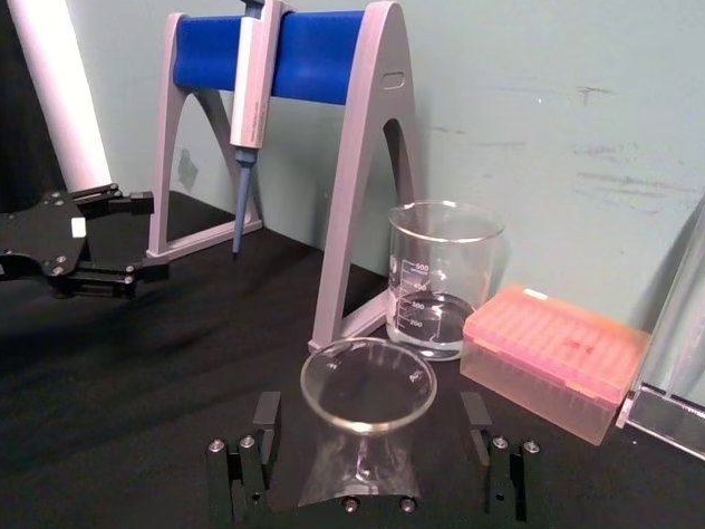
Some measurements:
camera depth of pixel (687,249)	12.1 inches
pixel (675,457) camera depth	11.5 inches
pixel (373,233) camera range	20.0 inches
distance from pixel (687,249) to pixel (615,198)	2.3 inches
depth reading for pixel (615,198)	13.0 inches
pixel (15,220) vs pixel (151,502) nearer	pixel (151,502)
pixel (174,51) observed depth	18.3 inches
